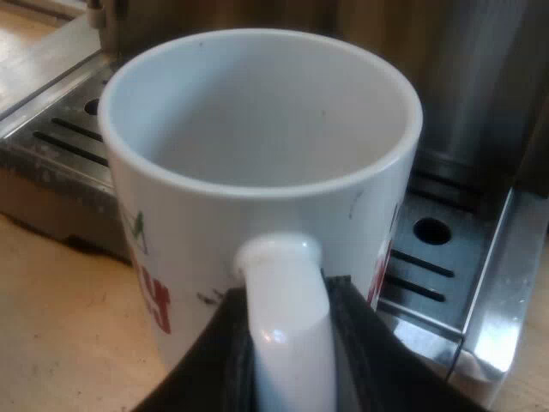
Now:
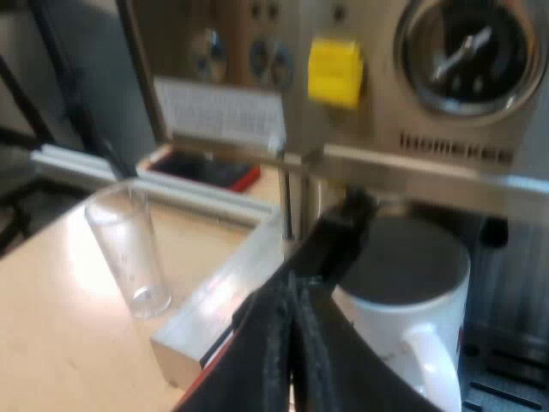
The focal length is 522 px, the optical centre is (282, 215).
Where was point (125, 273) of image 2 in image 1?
out of view
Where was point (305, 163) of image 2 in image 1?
out of view
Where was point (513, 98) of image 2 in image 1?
out of view
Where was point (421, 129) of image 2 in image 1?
out of view
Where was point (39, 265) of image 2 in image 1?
out of view
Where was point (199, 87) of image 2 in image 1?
out of view
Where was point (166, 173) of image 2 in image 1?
out of view
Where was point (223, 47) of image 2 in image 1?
out of view
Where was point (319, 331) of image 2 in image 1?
on the gripper
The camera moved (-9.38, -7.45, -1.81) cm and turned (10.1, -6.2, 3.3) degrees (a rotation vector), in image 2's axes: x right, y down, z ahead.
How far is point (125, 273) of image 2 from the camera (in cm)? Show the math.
Same point in image 1: out of view, so can't triangulate
Estimated depth: about 45.5 cm
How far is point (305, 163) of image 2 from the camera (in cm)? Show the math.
Same point in image 1: out of view, so can't triangulate
Estimated depth: about 22.2 cm
